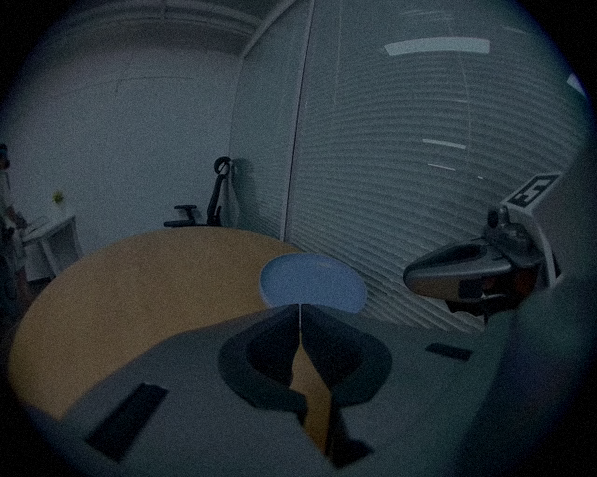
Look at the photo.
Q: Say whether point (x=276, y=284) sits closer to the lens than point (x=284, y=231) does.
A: yep
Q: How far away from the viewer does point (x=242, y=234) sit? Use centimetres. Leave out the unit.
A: 64.4
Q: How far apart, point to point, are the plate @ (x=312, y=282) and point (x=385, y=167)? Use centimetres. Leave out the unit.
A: 37.0
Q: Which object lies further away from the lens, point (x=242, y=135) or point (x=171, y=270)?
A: point (x=242, y=135)
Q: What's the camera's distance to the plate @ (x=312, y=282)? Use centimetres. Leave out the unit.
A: 37.7
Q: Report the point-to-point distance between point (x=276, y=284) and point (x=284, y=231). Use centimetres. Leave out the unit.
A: 34.8
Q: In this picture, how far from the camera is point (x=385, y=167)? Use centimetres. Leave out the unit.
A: 31.8
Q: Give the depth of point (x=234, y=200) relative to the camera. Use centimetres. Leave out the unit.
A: 132.5
